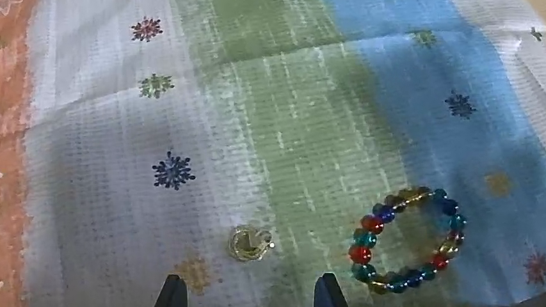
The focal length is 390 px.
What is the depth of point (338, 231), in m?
0.202
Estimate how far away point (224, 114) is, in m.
0.226
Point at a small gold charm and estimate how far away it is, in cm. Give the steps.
Location: (248, 243)
Endpoints: (228, 243), (273, 243)
Apparent size = 273 - 228 = 45 px
Actual size: about 2.3 cm
Depth = focal length * actual size / apparent size = 390 * 2.3 / 45 = 19.9 cm
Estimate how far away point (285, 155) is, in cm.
21.8
